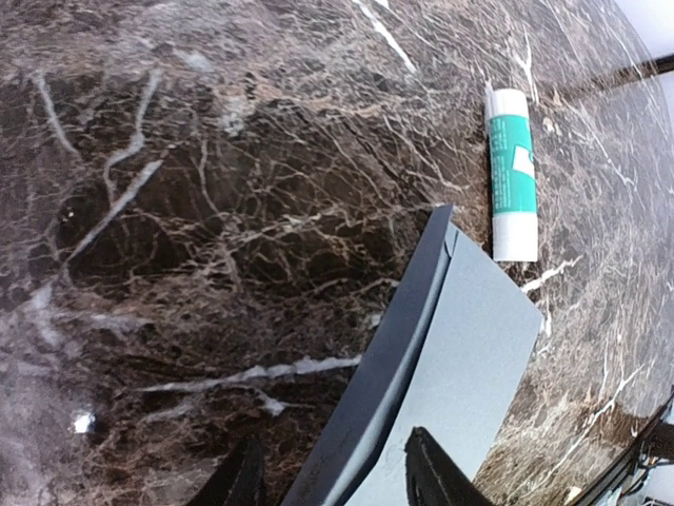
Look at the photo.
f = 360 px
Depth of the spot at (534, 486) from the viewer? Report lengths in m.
0.207 metres
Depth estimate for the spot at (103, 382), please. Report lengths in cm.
9.8 centimetres
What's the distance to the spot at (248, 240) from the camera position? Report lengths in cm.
12.1 centimetres
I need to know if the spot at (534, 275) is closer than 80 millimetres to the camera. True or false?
False
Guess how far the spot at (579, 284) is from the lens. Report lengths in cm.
22.3 centimetres
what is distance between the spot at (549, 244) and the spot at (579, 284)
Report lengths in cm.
5.7 centimetres
